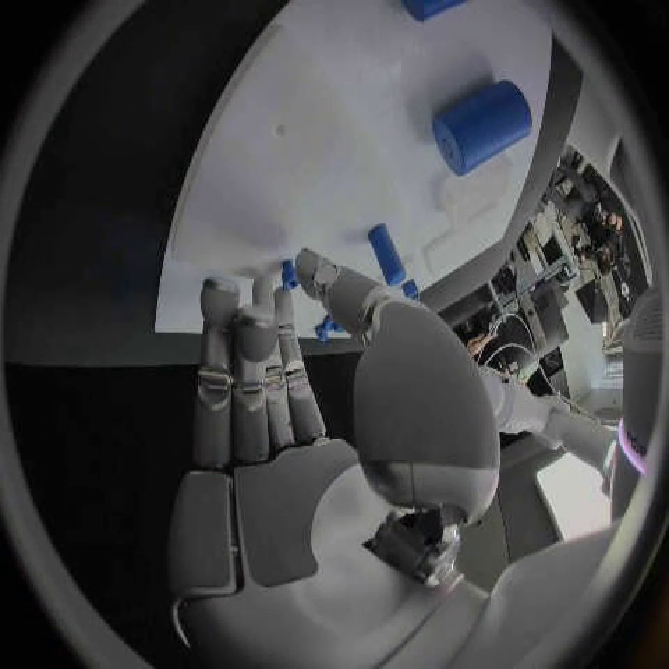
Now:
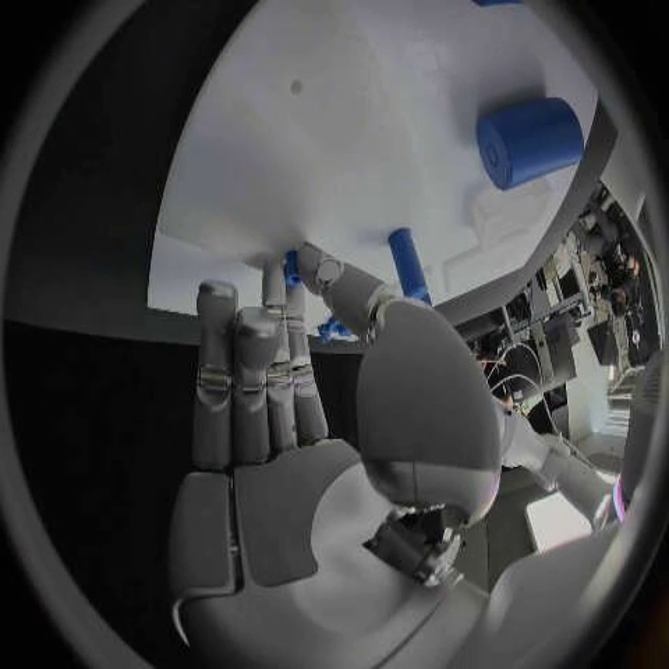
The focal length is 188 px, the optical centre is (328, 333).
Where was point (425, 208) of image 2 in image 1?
[397, 203]
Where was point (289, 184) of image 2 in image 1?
[280, 203]
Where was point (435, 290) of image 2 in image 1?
[419, 275]
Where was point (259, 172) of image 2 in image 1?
[255, 196]
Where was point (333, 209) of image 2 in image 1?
[318, 218]
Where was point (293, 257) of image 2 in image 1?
[288, 265]
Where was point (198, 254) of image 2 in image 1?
[202, 273]
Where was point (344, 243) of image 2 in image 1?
[330, 245]
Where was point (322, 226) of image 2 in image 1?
[310, 234]
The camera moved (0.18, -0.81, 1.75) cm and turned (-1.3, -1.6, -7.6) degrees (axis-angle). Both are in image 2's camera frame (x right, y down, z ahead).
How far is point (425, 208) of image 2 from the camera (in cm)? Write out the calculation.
In image 1: (397, 203)
Lens distortion: too large to triangulate
Estimated depth ≈ 11.0 cm
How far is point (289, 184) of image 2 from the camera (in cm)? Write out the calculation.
In image 1: (280, 203)
Lens distortion: too large to triangulate
Estimated depth ≈ 7.8 cm
